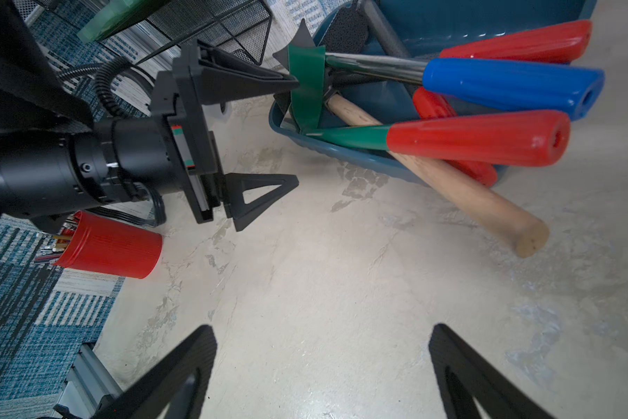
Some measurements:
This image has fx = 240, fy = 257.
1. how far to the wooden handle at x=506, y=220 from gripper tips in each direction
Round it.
right by 4 in / up by 1 in / forward by 2 in
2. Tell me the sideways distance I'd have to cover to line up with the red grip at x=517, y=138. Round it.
right by 4 in
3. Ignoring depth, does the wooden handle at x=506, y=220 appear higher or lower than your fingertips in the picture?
higher
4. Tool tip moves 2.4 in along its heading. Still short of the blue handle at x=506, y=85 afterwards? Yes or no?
yes
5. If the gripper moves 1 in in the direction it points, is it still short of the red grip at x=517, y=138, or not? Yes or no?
yes
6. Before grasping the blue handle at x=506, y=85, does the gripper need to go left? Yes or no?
no
